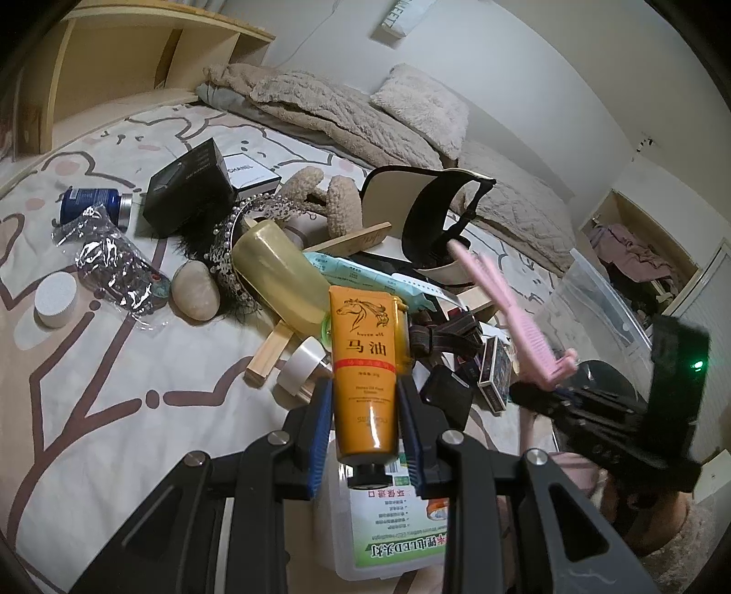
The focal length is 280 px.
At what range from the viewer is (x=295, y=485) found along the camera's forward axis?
0.211 ft

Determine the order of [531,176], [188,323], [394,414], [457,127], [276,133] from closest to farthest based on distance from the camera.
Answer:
[394,414] → [188,323] → [276,133] → [457,127] → [531,176]

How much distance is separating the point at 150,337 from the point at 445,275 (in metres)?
0.325

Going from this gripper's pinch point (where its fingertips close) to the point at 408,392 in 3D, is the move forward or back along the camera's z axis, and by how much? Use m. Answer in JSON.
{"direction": "back", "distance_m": 0.026}

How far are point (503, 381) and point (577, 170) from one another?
60.15 inches

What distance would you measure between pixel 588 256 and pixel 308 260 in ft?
4.864

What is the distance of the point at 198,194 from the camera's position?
23.8 centimetres

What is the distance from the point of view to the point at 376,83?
2.927 feet

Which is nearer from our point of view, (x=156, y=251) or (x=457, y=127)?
(x=156, y=251)

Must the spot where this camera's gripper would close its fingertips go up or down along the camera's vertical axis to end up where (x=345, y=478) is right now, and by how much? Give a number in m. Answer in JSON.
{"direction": "down", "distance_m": 0.054}

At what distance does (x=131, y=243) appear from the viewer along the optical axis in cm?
20.6

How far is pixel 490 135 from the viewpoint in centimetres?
102.3

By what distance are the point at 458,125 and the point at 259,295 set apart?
102.5 cm

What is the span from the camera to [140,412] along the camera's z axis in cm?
14.3

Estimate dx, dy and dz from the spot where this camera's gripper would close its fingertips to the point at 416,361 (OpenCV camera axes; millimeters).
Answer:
(54, 13, 141)

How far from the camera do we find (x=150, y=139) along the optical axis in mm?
343

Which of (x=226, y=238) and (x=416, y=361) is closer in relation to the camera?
(x=226, y=238)

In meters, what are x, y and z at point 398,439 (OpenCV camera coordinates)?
(0.015, 0.050, 0.104)

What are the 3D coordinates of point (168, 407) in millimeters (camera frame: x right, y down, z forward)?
(-139, 67, 158)

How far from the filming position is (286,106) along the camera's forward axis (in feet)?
2.047

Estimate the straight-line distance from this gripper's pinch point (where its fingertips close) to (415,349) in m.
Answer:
0.116

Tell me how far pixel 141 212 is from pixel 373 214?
361mm

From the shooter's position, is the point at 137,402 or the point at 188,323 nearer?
the point at 137,402

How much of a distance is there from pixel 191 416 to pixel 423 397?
7.86 inches

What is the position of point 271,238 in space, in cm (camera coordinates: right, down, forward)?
(-7.8, -6.4, 22.7)

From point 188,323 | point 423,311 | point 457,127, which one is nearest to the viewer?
point 188,323

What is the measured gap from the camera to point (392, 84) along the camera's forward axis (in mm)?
754
